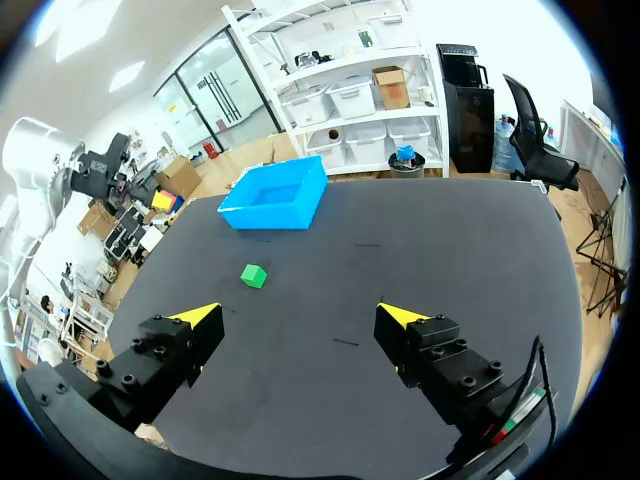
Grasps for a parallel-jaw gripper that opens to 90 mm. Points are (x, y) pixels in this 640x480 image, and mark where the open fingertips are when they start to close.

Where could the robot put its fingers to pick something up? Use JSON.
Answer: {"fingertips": [[241, 285], [270, 266]]}

